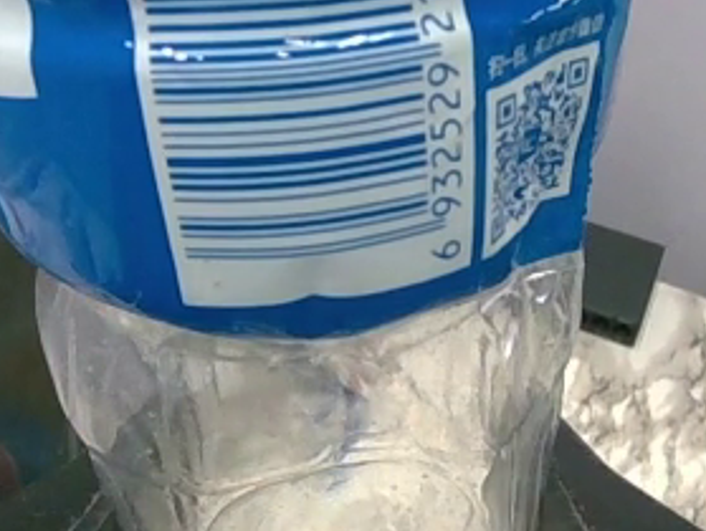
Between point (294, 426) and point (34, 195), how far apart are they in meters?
0.030

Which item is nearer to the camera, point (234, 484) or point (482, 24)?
point (482, 24)

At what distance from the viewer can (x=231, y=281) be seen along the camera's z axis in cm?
7.4

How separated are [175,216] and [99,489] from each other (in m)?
0.043

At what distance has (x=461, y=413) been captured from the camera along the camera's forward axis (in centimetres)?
9.2

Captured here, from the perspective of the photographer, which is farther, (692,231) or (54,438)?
(692,231)

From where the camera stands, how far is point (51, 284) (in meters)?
0.083

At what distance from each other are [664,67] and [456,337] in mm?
694

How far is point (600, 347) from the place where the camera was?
0.717m

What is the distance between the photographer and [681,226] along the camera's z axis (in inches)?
31.29

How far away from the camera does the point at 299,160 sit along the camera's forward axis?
6.8 cm

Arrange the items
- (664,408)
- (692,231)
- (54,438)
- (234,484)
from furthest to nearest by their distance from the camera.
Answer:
(692,231), (664,408), (54,438), (234,484)

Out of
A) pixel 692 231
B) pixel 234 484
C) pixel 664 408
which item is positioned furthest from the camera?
pixel 692 231

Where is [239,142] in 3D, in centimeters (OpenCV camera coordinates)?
(-0.8, -0.8, 6.7)

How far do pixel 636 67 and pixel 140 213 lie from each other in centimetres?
71.7

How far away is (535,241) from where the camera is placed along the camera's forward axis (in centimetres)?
8.3

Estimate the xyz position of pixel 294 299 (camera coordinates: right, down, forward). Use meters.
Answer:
(-0.004, 0.003, 0.075)

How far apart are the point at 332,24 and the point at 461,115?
0.011m

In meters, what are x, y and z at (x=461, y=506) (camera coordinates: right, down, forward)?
(0.011, 0.024, 0.099)

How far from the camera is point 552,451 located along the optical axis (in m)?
0.111

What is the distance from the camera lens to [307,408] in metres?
0.086

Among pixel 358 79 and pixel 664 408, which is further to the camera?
pixel 664 408
